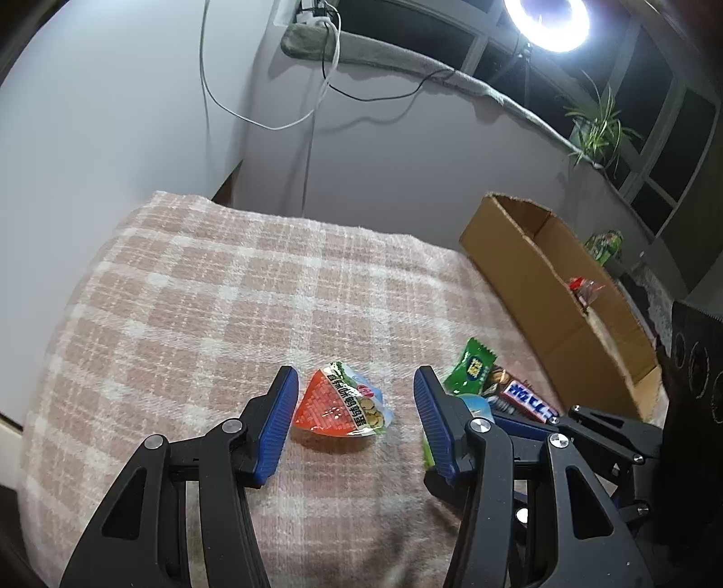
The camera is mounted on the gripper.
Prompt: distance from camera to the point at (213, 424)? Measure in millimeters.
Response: 109 mm.

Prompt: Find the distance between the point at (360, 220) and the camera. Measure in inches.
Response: 27.0 in.

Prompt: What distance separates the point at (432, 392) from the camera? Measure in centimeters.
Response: 9.7 cm.

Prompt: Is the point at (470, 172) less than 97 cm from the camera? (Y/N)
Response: Y.

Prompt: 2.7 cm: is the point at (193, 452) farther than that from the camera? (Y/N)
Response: Y.

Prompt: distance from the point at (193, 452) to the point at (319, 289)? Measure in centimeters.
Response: 12.8 cm.

